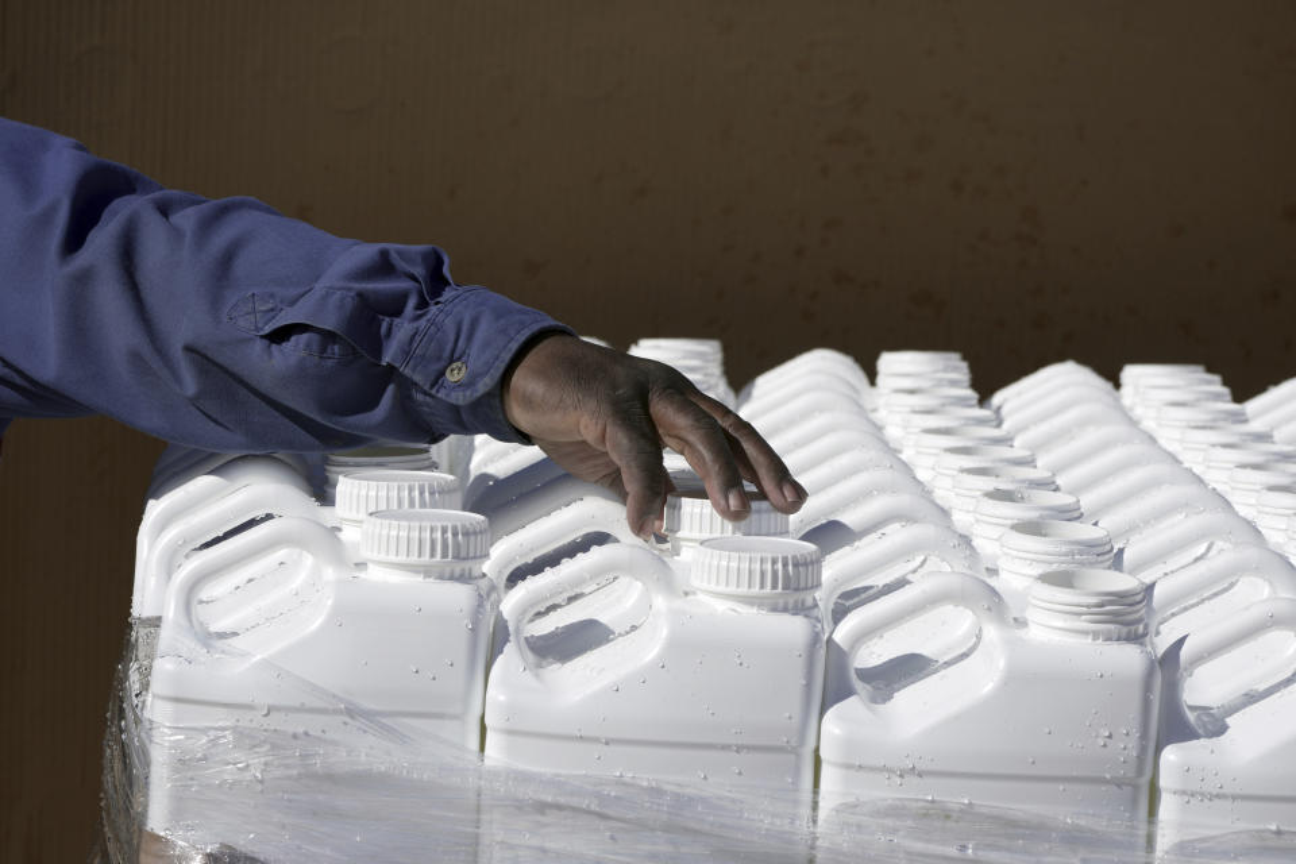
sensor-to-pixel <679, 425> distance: 119 centimeters
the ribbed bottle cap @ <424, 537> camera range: 112 centimeters
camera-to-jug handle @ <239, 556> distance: 116 centimeters
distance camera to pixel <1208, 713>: 112 centimeters
